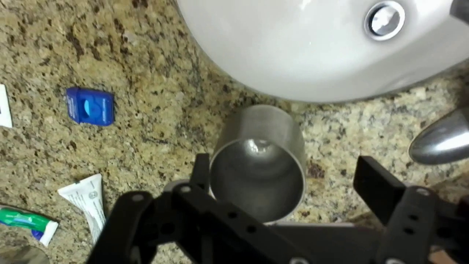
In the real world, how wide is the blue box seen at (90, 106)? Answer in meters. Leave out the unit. 0.055
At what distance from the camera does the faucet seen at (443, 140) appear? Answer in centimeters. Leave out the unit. 27.1
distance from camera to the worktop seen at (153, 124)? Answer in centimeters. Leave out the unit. 33.3
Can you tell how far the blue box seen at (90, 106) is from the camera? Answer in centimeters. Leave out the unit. 31.9
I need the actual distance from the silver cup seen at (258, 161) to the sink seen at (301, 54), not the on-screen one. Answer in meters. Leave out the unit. 0.124
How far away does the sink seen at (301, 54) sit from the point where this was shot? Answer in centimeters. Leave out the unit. 28.4
